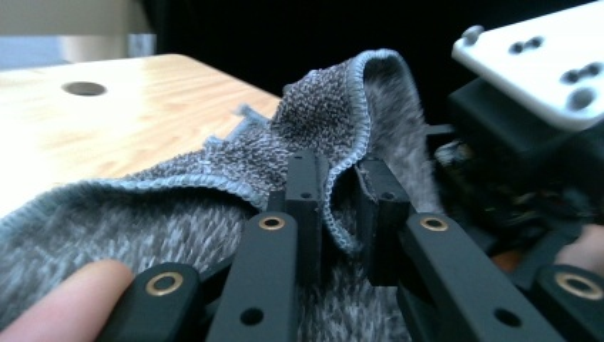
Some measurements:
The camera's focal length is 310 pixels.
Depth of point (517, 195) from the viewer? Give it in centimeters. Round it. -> Approx. 12 cm.
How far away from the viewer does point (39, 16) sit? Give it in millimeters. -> Approx. 1306 mm.
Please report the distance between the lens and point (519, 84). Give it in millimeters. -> Approx. 95 mm.
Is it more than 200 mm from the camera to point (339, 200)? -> No.
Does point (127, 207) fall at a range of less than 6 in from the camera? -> Yes.
